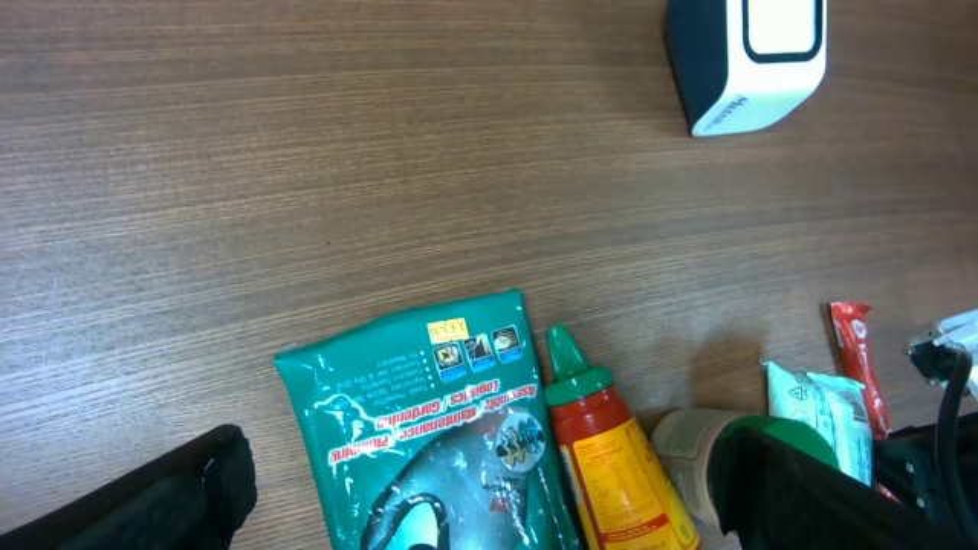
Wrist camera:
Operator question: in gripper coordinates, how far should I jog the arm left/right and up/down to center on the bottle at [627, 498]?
71 mm right; 144 mm down
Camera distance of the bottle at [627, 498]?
255 mm
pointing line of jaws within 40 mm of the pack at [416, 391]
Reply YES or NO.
NO
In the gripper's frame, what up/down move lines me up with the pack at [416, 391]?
98 mm down
